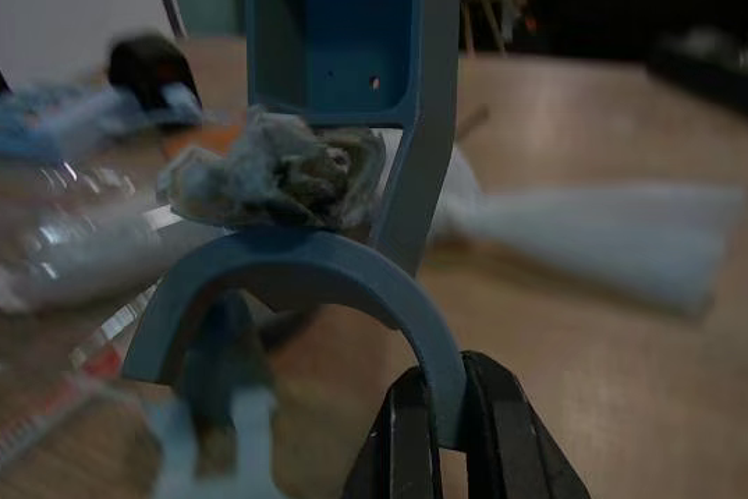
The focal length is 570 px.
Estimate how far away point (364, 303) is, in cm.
11.1
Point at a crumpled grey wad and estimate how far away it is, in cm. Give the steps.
Location: (273, 177)
Opposite edges: (260, 224), (283, 115)
Apparent size = √((283 − 260)² + (224 − 115)²) = 111 px
Actual size ≈ 2.0 cm
Distance from the camera = focal length × actual size ÷ apparent size = 570 × 2.0 ÷ 111 = 10.3 cm
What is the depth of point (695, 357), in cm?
17.5
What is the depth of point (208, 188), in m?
0.10
